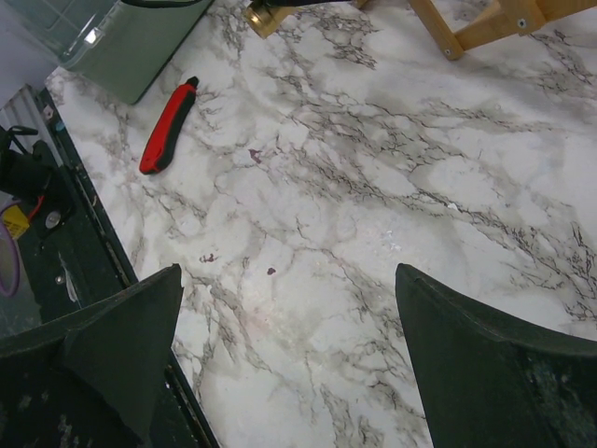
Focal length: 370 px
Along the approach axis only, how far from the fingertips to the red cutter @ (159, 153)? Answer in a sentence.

That'd be 30.3 cm.

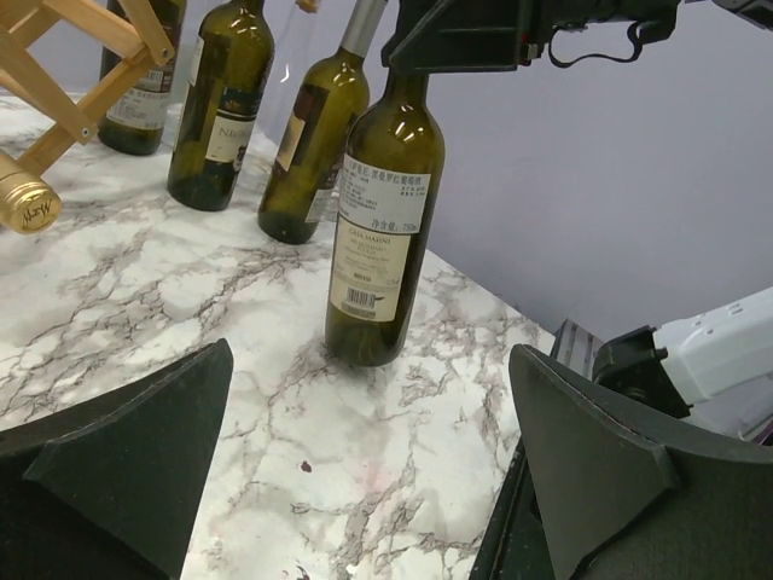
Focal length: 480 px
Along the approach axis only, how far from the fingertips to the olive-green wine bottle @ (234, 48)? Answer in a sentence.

That'd be 39.6 cm.

